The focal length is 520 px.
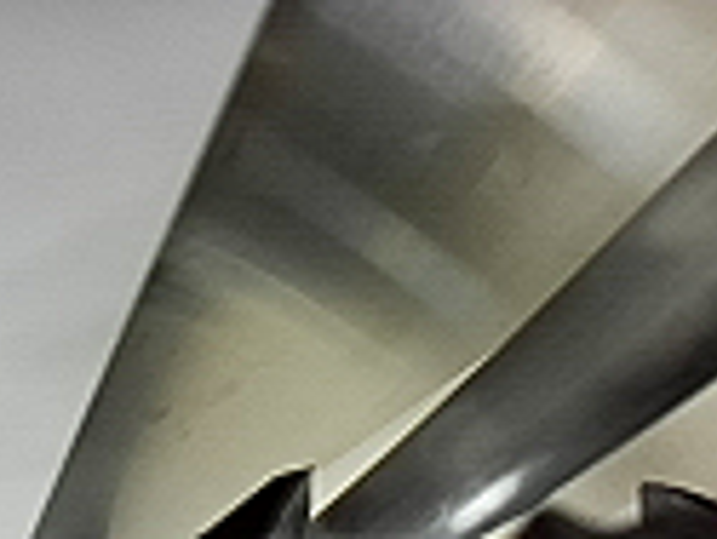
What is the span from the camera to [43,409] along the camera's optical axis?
159 millimetres

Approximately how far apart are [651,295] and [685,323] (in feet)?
0.058

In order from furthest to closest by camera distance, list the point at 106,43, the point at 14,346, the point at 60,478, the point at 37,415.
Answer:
the point at 60,478
the point at 37,415
the point at 14,346
the point at 106,43

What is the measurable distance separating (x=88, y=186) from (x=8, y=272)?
0.096 feet

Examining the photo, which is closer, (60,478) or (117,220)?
(117,220)

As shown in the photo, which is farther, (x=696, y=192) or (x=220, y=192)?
(x=696, y=192)

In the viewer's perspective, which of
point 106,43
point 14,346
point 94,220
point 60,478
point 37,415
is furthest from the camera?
point 60,478

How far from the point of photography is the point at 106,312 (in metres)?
0.133

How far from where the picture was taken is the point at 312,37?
13.7cm

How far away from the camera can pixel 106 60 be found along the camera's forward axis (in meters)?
0.088

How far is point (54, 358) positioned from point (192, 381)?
88 millimetres

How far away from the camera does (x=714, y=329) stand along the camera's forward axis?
0.196 metres

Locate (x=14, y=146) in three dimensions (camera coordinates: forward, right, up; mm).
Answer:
(94, -59, 21)

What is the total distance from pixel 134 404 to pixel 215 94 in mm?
159

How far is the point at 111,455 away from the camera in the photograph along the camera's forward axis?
0.235 metres

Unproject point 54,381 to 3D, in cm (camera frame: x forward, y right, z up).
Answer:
(14.9, -8.3, -3.1)

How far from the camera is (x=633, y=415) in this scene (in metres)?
0.224

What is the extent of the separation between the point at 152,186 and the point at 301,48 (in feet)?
0.189

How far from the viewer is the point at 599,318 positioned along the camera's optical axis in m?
0.232

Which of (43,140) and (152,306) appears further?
(152,306)

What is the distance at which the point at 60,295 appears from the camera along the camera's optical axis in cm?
12.4

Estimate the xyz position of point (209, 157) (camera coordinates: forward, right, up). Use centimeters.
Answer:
(14.4, -4.0, 3.0)

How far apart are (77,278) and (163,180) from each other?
3.3cm
